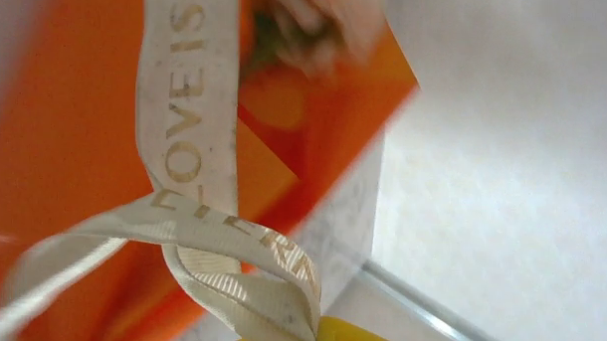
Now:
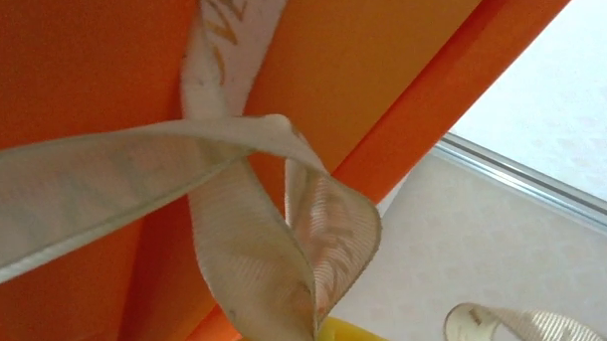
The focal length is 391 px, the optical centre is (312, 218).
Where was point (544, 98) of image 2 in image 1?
[439, 253]
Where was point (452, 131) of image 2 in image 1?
[379, 266]
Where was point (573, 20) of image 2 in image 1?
[446, 204]
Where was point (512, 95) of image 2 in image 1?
[418, 246]
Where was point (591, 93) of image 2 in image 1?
[468, 256]
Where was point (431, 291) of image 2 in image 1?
out of view
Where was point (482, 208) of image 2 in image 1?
[398, 336]
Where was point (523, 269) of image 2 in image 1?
out of view
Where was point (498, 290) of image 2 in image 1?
out of view
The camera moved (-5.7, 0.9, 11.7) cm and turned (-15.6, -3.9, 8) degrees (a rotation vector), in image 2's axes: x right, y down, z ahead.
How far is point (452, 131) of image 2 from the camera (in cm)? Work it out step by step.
In image 1: (379, 266)
Lens distortion: small
Corrected for the turn = (379, 266) rotated by (15.6, 3.9, -8) degrees = (406, 147)
Disparity in x = 406 - 452 = -46 px
Pixels from centre = 406 - 312 = 94 px
Depth = (focal length × move right - pixels from centre × move ahead) / disparity = (391 × (-5.7) - 94 × 11.7) / (-46) = (-2228.7 - 1099.8) / (-46) = -3328.5 / (-46) = 72.4 cm
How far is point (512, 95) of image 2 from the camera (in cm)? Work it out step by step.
In image 1: (418, 246)
Lens distortion: small
Corrected for the turn = (418, 246) rotated by (15.6, 3.9, -8) degrees = (445, 120)
Disparity in x = 445 - 512 = -67 px
Pixels from centre = 445 - 312 = 133 px
Depth = (focal length × move right - pixels from centre × move ahead) / disparity = (391 × (-5.7) - 133 × 11.7) / (-67) = (-2228.7 - 1556.1) / (-67) = -3784.8 / (-67) = 56.5 cm
